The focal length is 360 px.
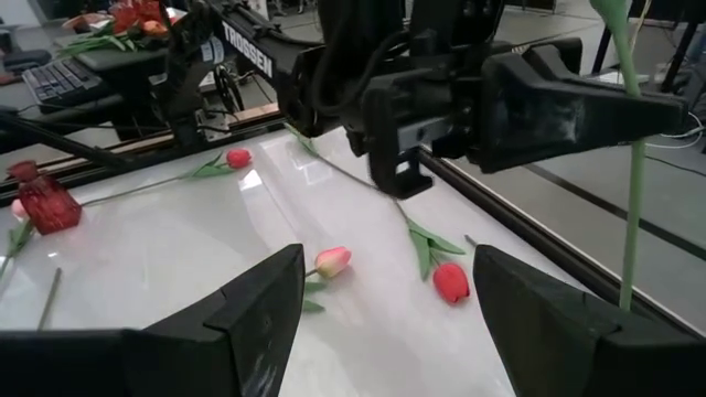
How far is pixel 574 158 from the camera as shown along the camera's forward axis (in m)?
2.236

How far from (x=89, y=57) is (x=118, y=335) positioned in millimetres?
1212

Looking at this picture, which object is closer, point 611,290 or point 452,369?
point 452,369

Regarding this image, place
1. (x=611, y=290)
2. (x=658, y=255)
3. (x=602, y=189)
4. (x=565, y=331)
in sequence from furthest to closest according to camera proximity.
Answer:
(x=602, y=189), (x=658, y=255), (x=611, y=290), (x=565, y=331)

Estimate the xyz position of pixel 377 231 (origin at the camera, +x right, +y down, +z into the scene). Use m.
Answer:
(0.029, 0.042, 0.502)

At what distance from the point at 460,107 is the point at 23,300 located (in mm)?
578

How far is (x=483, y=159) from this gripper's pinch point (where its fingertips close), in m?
0.104

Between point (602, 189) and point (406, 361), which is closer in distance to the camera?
point (406, 361)

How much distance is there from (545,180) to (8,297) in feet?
7.435

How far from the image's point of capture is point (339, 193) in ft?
1.924

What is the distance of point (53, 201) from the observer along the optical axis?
556 millimetres

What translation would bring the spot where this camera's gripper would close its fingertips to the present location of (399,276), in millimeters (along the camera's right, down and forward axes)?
(41, 72, 322)

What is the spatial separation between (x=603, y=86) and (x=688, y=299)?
168.3 cm

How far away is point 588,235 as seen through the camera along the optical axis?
165.9 centimetres

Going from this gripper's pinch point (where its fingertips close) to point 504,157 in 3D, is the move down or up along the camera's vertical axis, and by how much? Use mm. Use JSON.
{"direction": "up", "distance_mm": 41}

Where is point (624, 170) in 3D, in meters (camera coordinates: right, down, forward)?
(1.578, -0.182, 2.076)

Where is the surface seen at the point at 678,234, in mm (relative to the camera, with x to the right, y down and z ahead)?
(1485, 153, 1624)

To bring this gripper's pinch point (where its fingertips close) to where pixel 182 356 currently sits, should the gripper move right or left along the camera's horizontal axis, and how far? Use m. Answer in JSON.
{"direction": "left", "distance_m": 0.033}

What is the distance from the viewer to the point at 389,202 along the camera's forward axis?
554mm

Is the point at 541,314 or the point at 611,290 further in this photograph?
the point at 611,290

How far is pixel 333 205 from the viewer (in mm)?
560

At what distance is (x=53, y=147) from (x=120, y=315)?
41.0 centimetres

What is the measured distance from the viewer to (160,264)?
48.6 cm

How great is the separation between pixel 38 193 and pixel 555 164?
7.840ft

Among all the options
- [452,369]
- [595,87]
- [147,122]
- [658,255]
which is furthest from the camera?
[658,255]

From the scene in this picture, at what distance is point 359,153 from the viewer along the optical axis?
0.306 m

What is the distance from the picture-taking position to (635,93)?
15.2 centimetres
